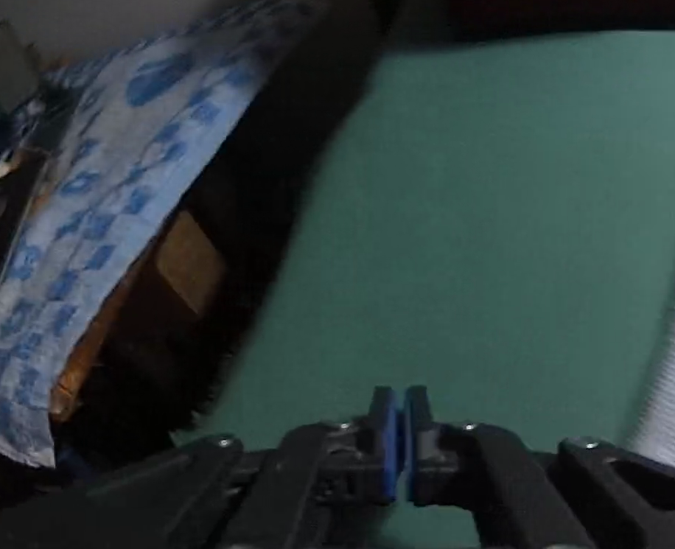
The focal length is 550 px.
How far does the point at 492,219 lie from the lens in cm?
21.2

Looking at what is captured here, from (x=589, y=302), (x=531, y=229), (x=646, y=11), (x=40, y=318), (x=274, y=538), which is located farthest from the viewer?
(x=40, y=318)

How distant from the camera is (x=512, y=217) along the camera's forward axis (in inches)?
8.24

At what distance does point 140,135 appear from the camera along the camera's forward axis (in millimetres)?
395

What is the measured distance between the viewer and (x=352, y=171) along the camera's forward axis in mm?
260

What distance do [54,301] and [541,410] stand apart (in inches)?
10.80

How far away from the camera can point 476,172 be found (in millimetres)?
232

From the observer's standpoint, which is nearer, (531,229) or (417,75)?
(531,229)

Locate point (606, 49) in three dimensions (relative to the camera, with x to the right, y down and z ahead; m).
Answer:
(0.147, -0.127, 0.262)

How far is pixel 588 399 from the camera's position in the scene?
154 mm

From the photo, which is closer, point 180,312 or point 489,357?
point 489,357

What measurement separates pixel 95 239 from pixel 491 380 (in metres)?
0.259

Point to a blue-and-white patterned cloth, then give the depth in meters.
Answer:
[132,189], 0.340 meters

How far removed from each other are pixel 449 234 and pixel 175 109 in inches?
10.98

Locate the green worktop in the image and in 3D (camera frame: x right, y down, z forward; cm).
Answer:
(488,218), at (6.0, -2.2, 21.4)

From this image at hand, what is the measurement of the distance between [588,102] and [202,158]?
0.243 meters

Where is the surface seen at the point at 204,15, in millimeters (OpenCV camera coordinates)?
(-166, -305, 593)

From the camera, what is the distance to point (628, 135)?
21.6 centimetres

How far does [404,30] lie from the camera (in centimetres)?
33.6
